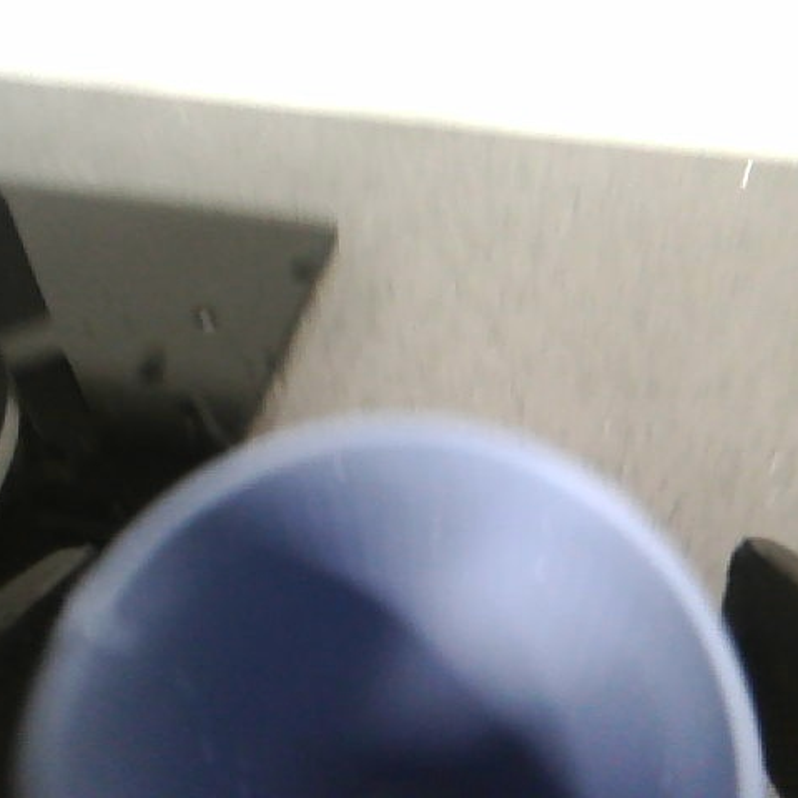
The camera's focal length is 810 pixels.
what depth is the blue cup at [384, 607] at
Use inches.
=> 4.8 inches
